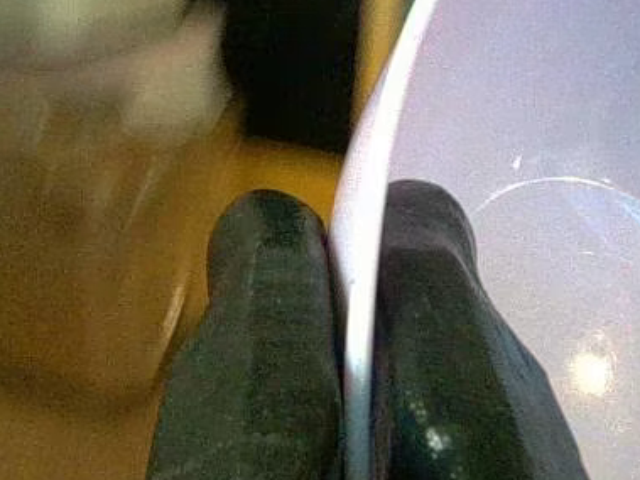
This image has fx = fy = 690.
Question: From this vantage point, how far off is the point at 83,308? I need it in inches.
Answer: 10 in, roughly.

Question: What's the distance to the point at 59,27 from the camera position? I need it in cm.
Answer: The depth is 21 cm.

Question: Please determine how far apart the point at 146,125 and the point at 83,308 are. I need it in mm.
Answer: It's about 71 mm.

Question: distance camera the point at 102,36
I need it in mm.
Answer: Looks like 220 mm.

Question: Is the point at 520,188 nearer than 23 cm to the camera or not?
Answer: Yes

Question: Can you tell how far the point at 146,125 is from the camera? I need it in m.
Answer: Roughly 0.23 m.

